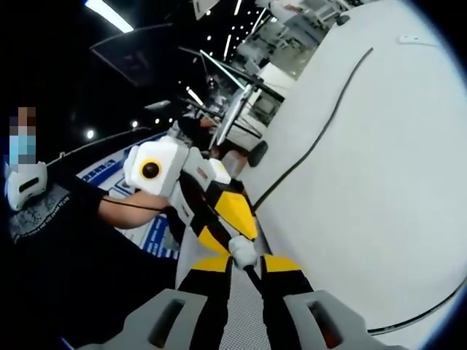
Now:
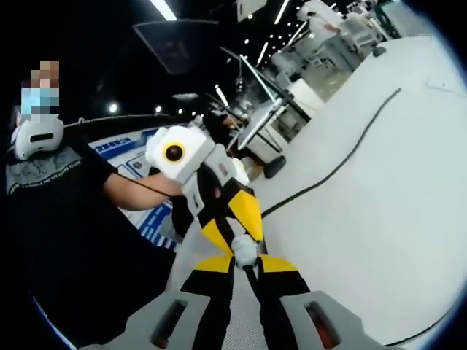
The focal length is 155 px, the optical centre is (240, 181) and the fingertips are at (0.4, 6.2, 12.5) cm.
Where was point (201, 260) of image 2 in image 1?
[197, 261]
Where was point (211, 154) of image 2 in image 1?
[187, 161]
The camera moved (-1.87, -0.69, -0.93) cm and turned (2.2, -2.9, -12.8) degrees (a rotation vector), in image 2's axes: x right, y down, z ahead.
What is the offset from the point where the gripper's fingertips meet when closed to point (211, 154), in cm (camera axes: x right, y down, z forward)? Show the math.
In image 1: (187, 161)
Lens distortion: too large to triangulate
Depth ≈ 19.4 cm
Right of the camera = (x - centre x) × depth / focal length = (211 - 240) × 19.4 / 155 = -3.6 cm
Down from the camera = (y - centre y) × depth / focal length = (154 - 181) × 19.4 / 155 = -3.4 cm
Offset = (right, down, depth) - fingertips = (-3.6, -3.4, 19.4) - (0.4, 6.2, 12.5) = (-4.0, -9.6, 6.9) cm
Between the fingers? no
